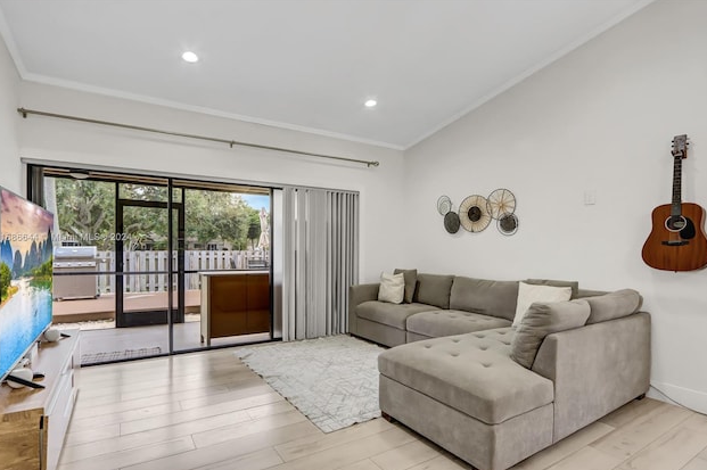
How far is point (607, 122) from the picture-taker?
10.8ft

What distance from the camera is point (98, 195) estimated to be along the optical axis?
3899 mm

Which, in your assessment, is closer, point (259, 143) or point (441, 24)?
point (441, 24)

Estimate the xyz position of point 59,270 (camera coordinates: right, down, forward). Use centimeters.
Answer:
(-299, 36, 381)

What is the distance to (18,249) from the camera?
1.84m

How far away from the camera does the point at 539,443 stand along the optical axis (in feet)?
6.64

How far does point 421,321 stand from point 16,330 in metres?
3.10

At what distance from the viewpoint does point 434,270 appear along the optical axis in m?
5.07

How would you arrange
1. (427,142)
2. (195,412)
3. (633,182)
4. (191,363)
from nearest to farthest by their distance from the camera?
(195,412) < (633,182) < (191,363) < (427,142)

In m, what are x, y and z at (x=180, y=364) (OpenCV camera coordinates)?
(-1.70, 1.27, 3.67)

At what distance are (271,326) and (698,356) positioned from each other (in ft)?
13.4

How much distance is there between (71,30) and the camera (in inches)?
108

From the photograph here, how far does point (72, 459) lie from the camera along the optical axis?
2041mm

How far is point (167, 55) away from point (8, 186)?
5.14ft

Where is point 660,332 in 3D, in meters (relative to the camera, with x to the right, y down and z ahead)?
(2.38, 0.76, 2.93)

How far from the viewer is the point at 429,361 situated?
227 centimetres

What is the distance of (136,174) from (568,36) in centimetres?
430

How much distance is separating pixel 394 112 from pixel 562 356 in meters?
3.30

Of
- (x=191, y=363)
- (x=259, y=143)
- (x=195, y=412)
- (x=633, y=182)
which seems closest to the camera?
(x=195, y=412)

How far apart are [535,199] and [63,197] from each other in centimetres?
472

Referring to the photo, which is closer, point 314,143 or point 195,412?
point 195,412

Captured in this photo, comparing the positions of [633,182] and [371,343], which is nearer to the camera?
[633,182]

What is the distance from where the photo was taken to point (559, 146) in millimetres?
3665
